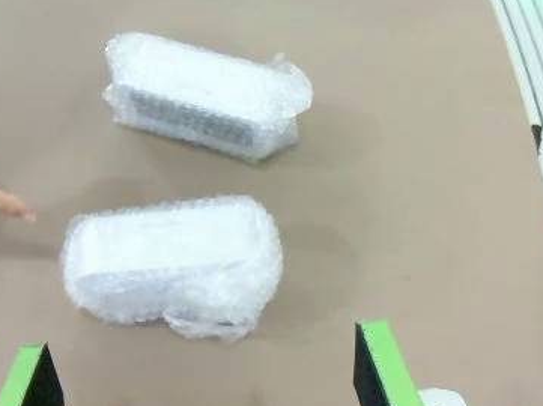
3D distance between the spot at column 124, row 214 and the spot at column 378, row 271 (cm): 21
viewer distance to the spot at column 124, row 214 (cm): 38
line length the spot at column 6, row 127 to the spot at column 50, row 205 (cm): 10
